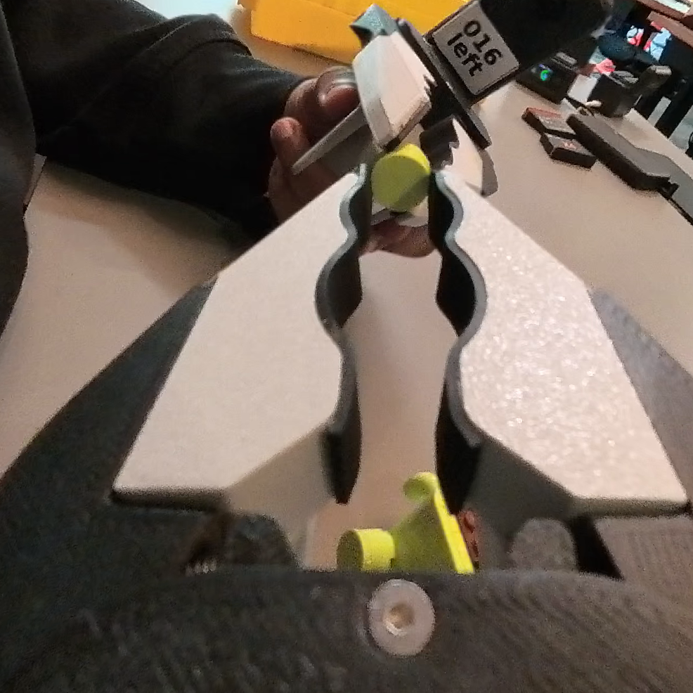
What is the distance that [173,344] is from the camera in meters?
0.088

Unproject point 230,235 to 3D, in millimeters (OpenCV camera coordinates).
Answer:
(-65, -68, 322)

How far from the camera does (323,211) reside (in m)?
0.111

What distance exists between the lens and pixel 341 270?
10.1cm

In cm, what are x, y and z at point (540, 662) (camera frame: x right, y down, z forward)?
(1.7, 2.5, 5.3)

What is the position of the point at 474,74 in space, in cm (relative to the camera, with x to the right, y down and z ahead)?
(6.5, -14.2, 26.1)

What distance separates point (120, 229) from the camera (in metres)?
0.289

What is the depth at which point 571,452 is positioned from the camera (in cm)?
7.0

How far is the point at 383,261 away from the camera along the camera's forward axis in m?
0.341

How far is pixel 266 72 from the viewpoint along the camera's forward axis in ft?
0.982

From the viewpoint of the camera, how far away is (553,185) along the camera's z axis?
50.5 centimetres

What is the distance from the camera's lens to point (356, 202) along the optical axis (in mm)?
116
